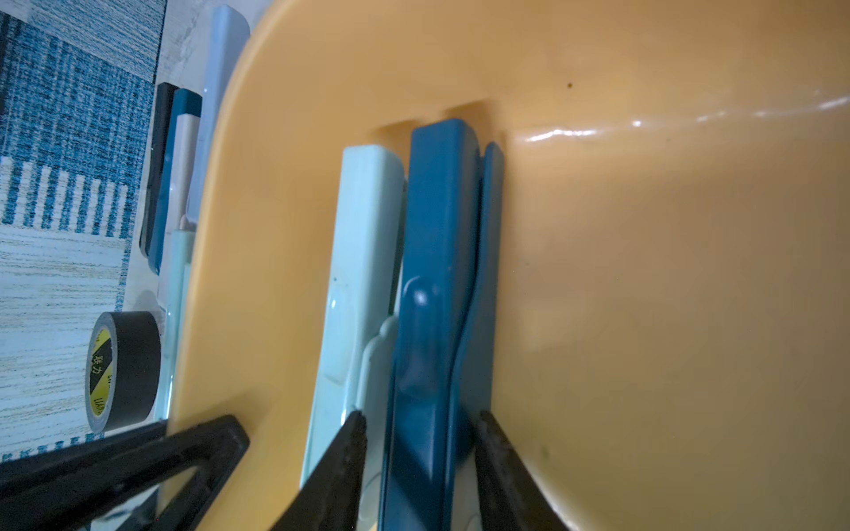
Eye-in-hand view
Suppose a radar at the camera lens pinged once. Would the echo off the tape roll at 123,368 arrive after the echo off the mint green pruning pliers at 362,239?
[A] yes
[B] no

A

Would the left-right distance between the mint green pruning pliers at 362,239 and the tape roll at 123,368 start shrinking if the mint green pruning pliers at 362,239 rolled toward the left of the picture?
[A] no
[B] yes

B

Sweeping your gaze from the left side of the picture, which of the mint green pruning pliers at 362,239 or the tape roll at 123,368 would you notice later?
[A] the mint green pruning pliers
[B] the tape roll

A

Which would a tape measure from the camera show a bigger reading for, the mint green pruning pliers at 362,239 or the tape roll at 123,368?
[A] the mint green pruning pliers
[B] the tape roll

B

